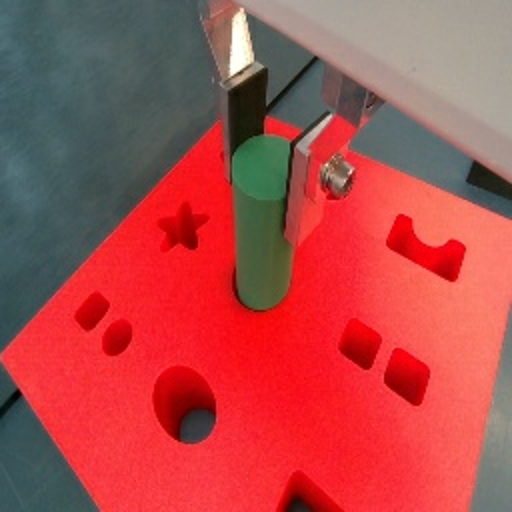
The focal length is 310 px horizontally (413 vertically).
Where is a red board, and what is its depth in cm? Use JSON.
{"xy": [371, 387], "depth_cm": 15.4}
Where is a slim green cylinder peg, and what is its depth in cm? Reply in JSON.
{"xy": [261, 167], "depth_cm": 13.8}
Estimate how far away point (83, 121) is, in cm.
26.2
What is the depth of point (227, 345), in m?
0.173
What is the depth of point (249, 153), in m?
0.142
